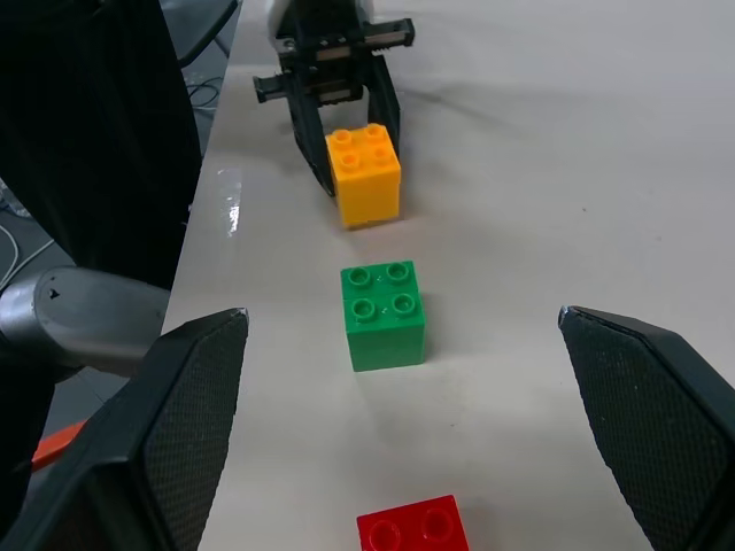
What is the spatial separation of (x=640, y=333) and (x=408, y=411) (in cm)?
12.0

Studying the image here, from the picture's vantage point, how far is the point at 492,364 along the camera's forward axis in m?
0.194

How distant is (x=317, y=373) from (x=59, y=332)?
250 mm

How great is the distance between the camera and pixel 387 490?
16.7cm

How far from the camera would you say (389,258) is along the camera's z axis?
0.229 m

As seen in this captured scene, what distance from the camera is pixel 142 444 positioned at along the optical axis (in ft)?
0.186

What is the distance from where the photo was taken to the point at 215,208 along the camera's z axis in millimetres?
257

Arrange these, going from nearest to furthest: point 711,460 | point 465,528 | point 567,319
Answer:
point 711,460 → point 567,319 → point 465,528

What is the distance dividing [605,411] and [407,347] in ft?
0.330

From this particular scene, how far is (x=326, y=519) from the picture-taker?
0.161 m

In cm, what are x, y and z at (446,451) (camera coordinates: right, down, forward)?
(3.3, 6.8, 17.4)

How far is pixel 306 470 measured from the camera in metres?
0.172

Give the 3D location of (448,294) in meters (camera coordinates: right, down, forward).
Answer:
(0.041, 0.010, 0.215)

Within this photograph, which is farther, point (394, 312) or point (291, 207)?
point (291, 207)

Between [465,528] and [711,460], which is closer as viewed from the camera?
[711,460]

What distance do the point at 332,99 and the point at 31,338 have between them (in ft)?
0.892

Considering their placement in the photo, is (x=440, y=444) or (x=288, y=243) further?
(x=288, y=243)

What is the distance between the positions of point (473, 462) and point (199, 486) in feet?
0.416

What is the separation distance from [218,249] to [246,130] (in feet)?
0.327

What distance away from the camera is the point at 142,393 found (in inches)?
2.53

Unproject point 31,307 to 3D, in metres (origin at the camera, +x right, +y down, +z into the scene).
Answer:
(-0.237, 0.024, 0.322)

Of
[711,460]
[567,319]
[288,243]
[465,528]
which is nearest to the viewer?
[711,460]

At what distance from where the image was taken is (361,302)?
17.1 cm
